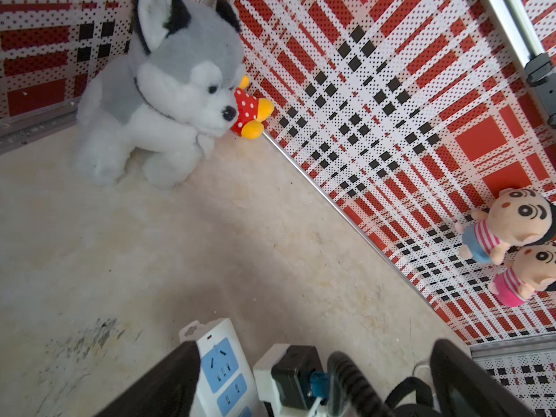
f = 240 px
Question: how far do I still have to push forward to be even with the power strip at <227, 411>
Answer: About 2.6 in.

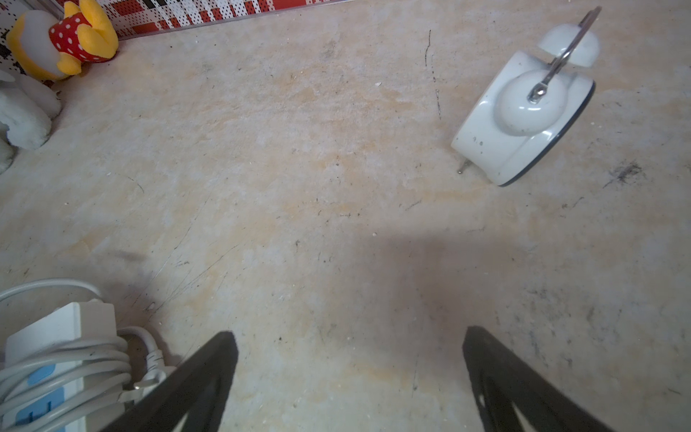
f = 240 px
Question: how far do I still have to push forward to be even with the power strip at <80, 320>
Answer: About 2.8 in.

